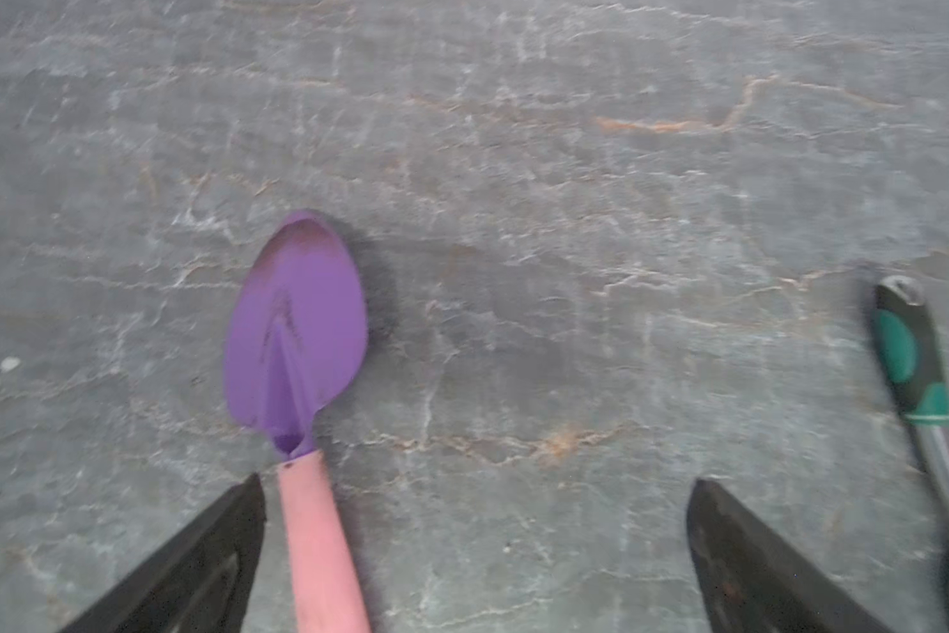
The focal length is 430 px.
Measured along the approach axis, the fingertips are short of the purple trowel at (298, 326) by 0.090 meters.
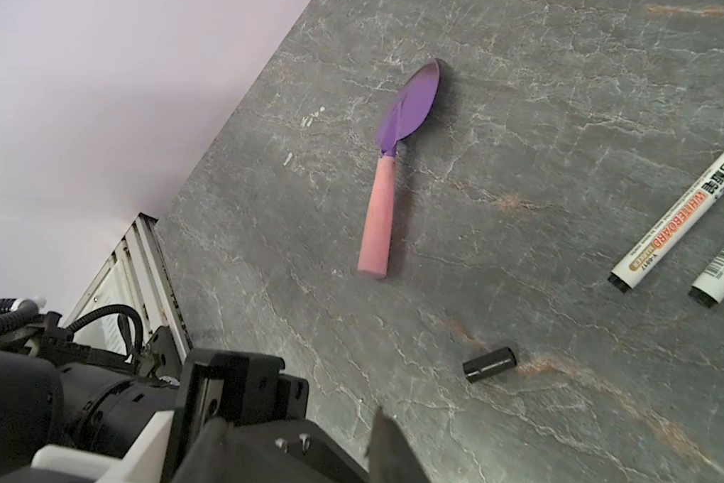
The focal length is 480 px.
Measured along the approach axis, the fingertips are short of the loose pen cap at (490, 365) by 0.175 meters.
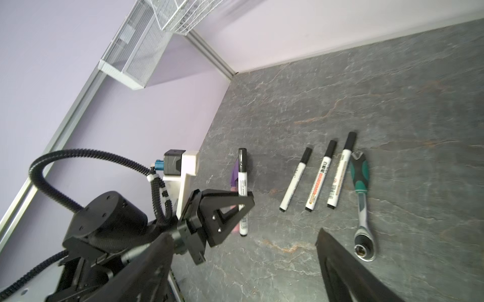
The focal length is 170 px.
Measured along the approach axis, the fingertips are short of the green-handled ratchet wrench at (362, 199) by 0.144 meters.
